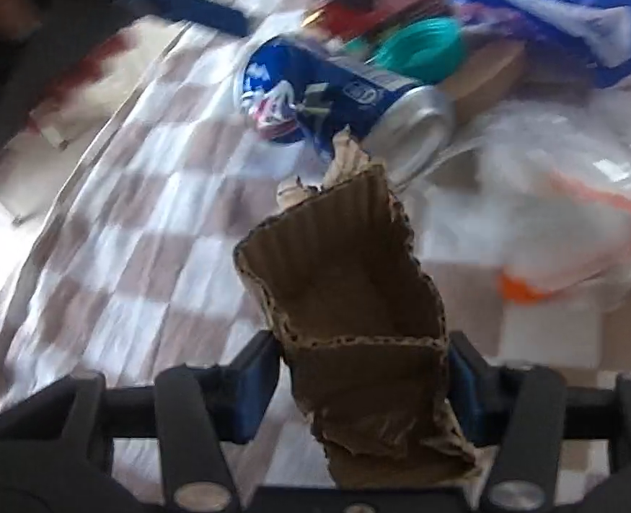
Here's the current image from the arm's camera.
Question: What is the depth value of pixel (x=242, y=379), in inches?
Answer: approximately 3.9 in

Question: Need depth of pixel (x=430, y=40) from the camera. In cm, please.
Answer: approximately 28.1 cm

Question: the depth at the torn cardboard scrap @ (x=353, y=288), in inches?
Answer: approximately 5.5 in

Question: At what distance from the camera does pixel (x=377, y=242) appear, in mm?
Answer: approximately 138 mm

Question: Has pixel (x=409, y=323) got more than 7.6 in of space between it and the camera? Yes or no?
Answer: no

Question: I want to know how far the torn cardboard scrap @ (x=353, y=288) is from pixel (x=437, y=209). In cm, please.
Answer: approximately 10.7 cm

